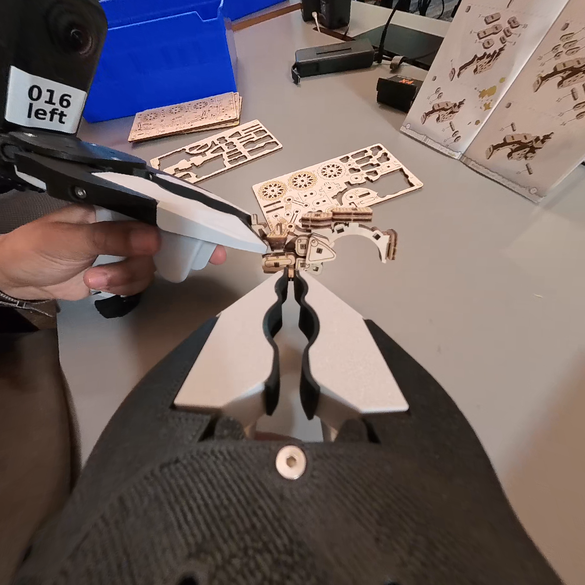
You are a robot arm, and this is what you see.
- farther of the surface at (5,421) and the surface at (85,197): surface at (5,421)
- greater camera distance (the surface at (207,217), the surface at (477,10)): surface at (477,10)
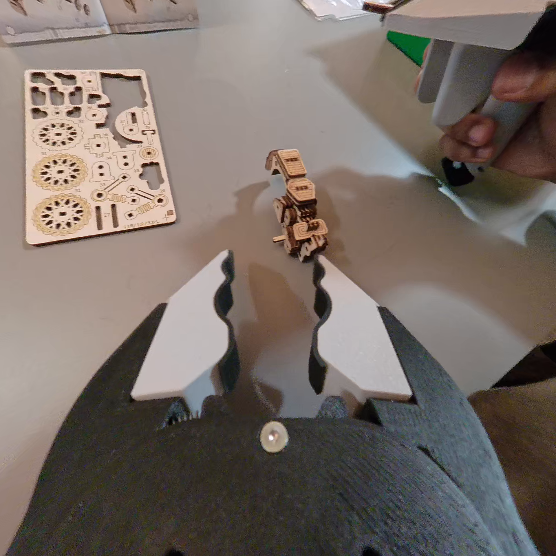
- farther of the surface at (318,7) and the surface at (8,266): surface at (318,7)
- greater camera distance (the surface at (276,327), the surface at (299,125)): surface at (299,125)
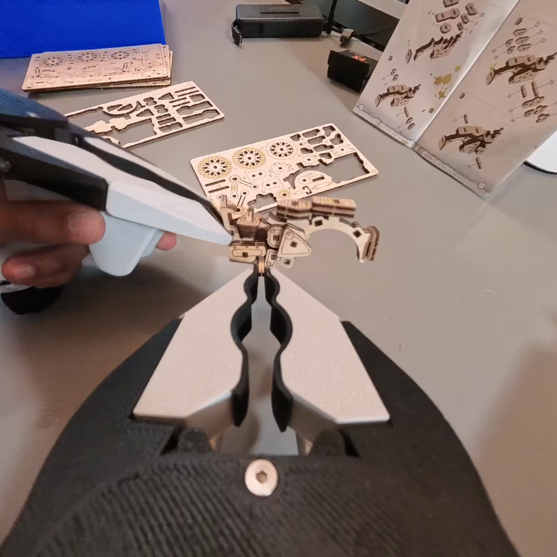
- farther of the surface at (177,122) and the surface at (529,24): surface at (177,122)
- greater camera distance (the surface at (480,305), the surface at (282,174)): surface at (282,174)
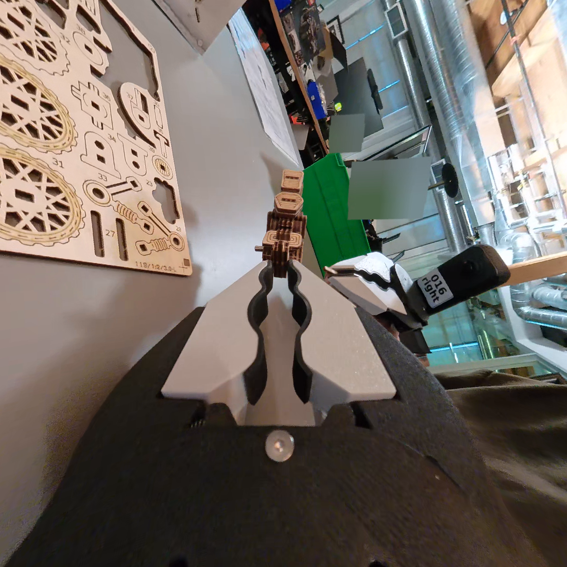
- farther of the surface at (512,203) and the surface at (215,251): surface at (512,203)
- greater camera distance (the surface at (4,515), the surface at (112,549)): surface at (4,515)
